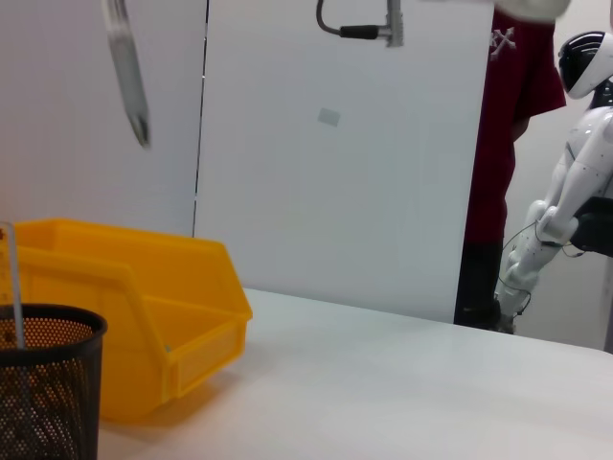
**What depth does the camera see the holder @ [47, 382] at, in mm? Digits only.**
285

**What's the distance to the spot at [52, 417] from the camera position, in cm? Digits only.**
29.1

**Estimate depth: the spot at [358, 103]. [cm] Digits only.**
82.3

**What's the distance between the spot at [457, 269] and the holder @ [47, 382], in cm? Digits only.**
63.3

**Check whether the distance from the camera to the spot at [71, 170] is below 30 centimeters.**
No.

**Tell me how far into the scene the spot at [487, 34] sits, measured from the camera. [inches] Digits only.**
30.6

